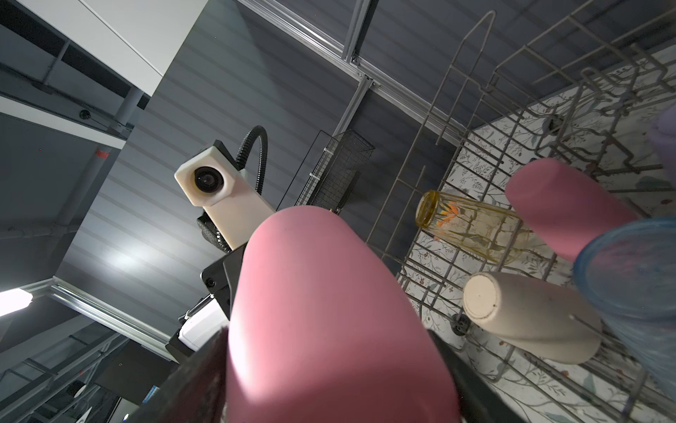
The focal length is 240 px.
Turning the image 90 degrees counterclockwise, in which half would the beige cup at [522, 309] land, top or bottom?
Top.

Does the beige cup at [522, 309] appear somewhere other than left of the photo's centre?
Yes.

